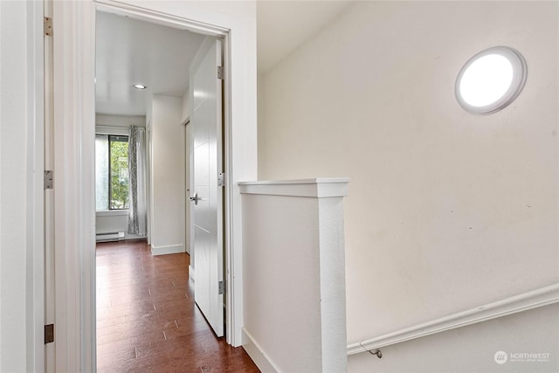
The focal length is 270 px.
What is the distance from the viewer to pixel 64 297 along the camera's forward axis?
1.37 meters

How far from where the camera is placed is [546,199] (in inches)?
48.5

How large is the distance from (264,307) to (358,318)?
999mm

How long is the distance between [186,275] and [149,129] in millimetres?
2864

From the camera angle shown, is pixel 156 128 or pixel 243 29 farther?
pixel 156 128

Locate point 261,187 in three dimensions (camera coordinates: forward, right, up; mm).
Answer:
(1618, -106, -5)

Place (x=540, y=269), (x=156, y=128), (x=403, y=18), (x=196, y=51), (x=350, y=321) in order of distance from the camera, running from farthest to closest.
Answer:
(x=156, y=128) > (x=196, y=51) > (x=350, y=321) > (x=403, y=18) > (x=540, y=269)

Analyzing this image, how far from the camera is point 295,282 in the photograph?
1325 millimetres

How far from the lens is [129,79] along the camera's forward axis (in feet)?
12.2

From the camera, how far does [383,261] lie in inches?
79.0

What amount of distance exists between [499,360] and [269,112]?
3.29 metres

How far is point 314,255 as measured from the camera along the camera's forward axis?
3.88 feet

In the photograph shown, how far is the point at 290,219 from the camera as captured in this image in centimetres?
137

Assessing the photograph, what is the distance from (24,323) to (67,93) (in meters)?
1.07

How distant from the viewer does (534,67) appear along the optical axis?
4.17 ft

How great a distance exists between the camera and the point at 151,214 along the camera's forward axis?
4812 mm

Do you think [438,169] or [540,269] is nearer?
[540,269]

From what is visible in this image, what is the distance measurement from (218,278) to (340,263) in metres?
1.08

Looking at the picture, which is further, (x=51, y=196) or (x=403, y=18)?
(x=403, y=18)

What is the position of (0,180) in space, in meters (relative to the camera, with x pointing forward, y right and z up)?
(0.72, -0.74, 0.02)

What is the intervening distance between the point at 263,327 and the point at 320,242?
80cm

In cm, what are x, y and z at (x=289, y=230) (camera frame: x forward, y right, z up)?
(138, 5, -22)

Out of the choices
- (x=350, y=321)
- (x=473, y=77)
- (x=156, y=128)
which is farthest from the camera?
(x=156, y=128)
